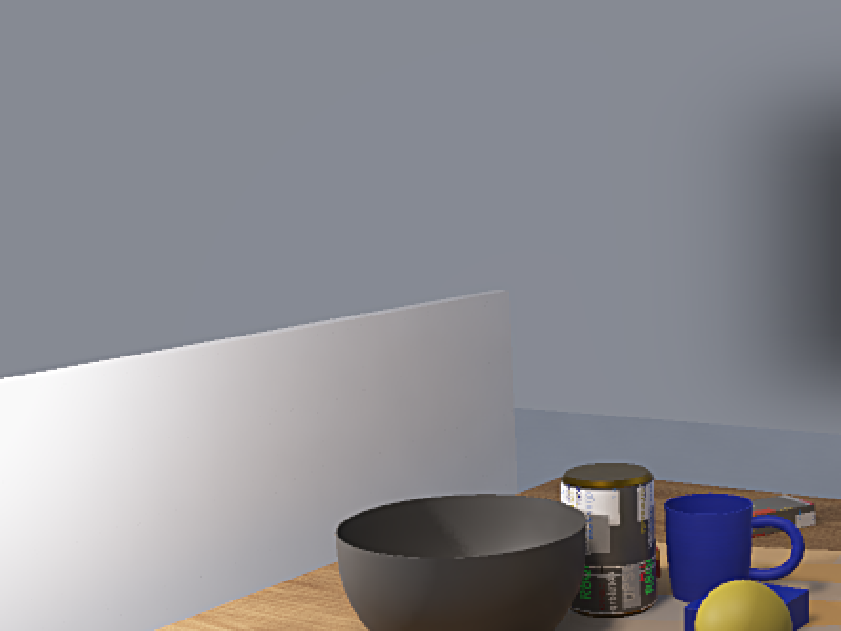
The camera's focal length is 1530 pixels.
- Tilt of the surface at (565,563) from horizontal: 86°
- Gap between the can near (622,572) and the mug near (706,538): 0.011 m
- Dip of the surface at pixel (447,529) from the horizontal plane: 83°
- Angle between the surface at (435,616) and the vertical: 16°
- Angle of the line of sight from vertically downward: 83°
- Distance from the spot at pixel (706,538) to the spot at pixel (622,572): 0.074 m
